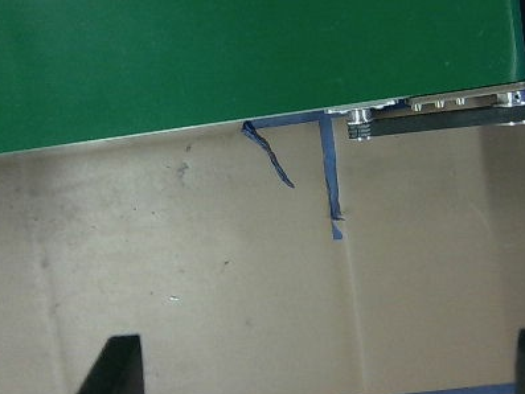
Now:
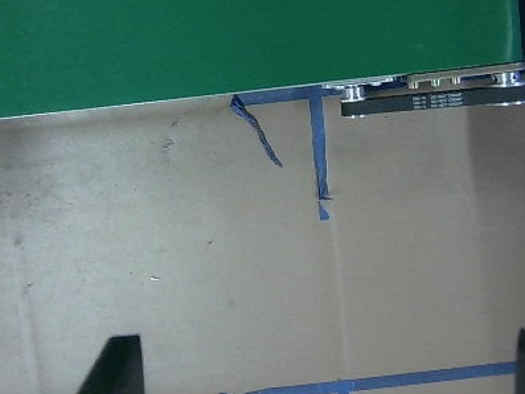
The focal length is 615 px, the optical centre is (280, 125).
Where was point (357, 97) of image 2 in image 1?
[364, 119]
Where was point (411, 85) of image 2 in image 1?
[415, 107]
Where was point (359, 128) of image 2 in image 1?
[368, 149]
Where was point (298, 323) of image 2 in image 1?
[315, 342]
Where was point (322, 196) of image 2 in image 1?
[334, 216]
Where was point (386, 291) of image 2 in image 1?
[403, 310]
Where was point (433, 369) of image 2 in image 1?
[453, 388]
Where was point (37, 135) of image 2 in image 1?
[60, 162]
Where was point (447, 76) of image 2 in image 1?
[451, 97]
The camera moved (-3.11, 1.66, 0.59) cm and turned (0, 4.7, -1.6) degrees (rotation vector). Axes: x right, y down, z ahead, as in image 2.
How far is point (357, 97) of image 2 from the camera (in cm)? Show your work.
Same point in image 1: (364, 119)
Lens distortion: small
With the camera's turn undone = (364, 119) rotated by (0, -4.7, 1.6) degrees = (313, 121)
Parallax in x = 313 − 357 = -44 px
Pixels from centre = 313 − 280 = 33 px
Depth = (focal length × move right − pixels from centre × move ahead) / parallax = (615 × (-3.11) − 33 × 0.59) / (-44) = (-1912.65 − 19.47) / (-44) = -1932.12 / (-44) = 43.9 cm
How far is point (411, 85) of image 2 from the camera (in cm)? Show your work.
Same point in image 1: (415, 107)
Lens distortion: small
With the camera's turn undone = (415, 107) rotated by (0, -4.7, 1.6) degrees = (363, 110)
Parallax in x = 363 − 411 = -48 px
Pixels from centre = 363 − 280 = 83 px
Depth = (focal length × move right − pixels from centre × move ahead) / parallax = (615 × (-3.11) − 83 × 0.59) / (-48) = (-1912.65 − 48.97) / (-48) = -1961.62 / (-48) = 40.9 cm
